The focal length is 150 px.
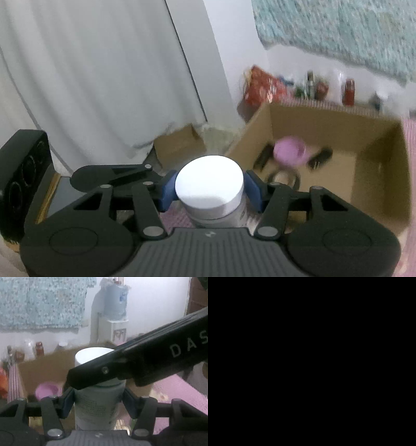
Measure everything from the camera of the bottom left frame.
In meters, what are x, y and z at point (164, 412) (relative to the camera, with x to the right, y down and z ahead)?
(0.040, 0.034, 0.087)

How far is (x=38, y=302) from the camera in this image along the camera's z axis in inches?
46.45

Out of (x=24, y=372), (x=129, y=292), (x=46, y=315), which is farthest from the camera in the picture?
(x=129, y=292)

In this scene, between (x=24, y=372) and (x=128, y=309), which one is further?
(x=128, y=309)

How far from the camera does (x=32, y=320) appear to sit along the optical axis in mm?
1223

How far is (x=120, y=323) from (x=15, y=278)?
1.135m

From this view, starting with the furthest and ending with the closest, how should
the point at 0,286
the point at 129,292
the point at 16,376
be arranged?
the point at 129,292, the point at 0,286, the point at 16,376

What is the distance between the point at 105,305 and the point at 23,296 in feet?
2.752

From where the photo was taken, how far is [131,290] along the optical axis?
65.58 inches

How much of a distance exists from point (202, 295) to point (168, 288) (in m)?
0.855

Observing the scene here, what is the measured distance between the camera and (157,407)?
0.088m

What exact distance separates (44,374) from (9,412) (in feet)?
1.165

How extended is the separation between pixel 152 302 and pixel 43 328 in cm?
155.6

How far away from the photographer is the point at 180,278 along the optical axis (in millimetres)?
2101

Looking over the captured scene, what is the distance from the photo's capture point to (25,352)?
4.212 feet

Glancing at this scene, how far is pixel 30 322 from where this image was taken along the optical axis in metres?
1.222

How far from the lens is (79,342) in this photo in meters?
1.647

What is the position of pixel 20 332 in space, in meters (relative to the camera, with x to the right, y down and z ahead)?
(-0.786, -0.265, 1.217)

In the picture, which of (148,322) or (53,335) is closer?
(53,335)

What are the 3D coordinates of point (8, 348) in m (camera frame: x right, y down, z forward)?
(-0.876, -0.114, 1.142)

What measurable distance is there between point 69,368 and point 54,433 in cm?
40.1

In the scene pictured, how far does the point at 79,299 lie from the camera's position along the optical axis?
54.58 inches

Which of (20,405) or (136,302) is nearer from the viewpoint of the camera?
(20,405)
